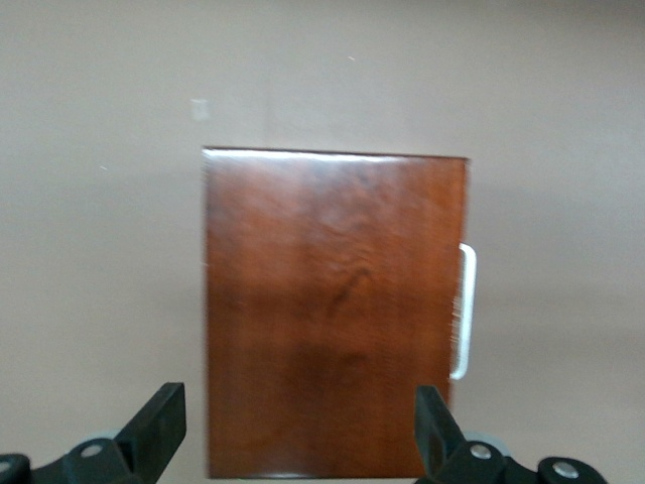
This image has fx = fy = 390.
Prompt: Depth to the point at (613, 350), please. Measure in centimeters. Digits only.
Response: 63.9

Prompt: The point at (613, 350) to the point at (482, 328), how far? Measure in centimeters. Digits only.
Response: 22.8

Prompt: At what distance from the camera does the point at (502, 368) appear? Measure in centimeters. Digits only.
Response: 63.3

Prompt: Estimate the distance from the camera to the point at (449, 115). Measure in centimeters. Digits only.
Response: 58.1

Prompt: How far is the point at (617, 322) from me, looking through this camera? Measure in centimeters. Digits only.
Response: 63.3

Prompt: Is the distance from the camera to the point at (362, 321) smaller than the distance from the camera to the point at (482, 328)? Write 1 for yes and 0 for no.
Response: 1

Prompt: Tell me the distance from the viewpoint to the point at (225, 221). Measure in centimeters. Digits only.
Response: 37.6

